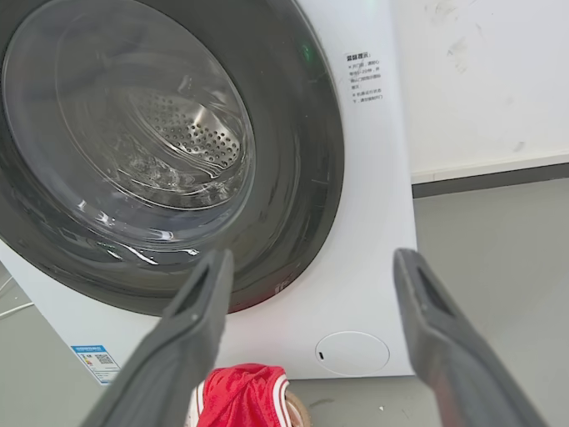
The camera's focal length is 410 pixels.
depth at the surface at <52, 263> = 57.6 centimeters
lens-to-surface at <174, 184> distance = 57.5 centimeters
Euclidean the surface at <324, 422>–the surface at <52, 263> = 47.4 centimeters
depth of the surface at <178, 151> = 54.9 centimeters
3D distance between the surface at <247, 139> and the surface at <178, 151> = 10.5 centimeters
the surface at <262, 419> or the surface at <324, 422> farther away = the surface at <324, 422>
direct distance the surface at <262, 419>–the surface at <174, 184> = 33.8 centimeters
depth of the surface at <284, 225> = 47.5 centimeters
